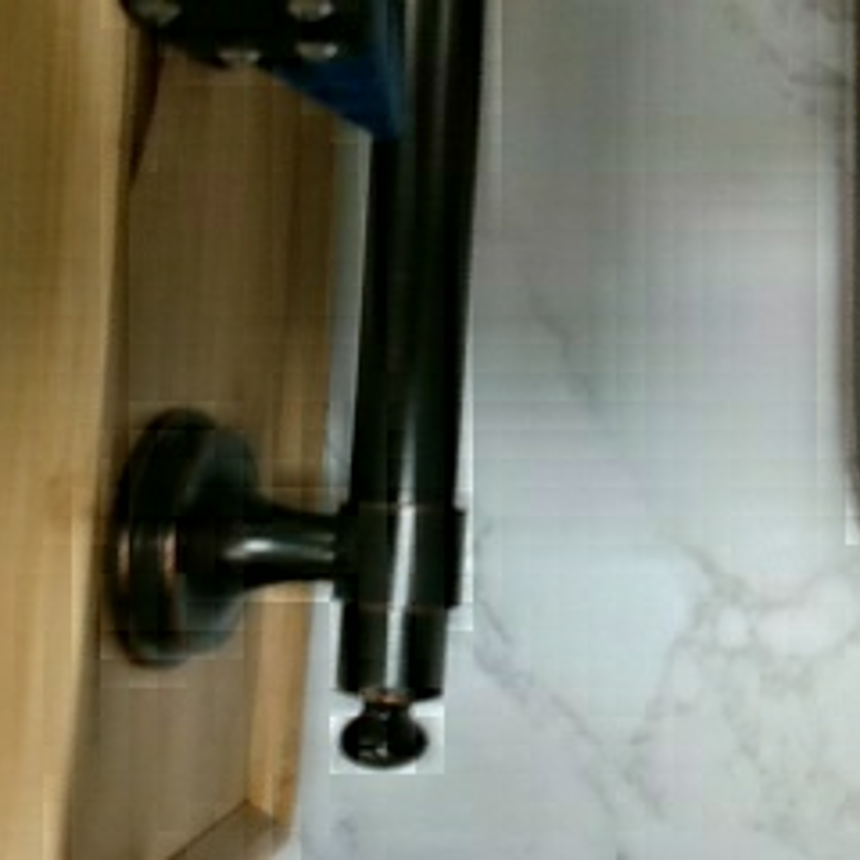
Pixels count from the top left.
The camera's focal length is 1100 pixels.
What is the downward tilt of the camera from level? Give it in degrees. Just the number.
78

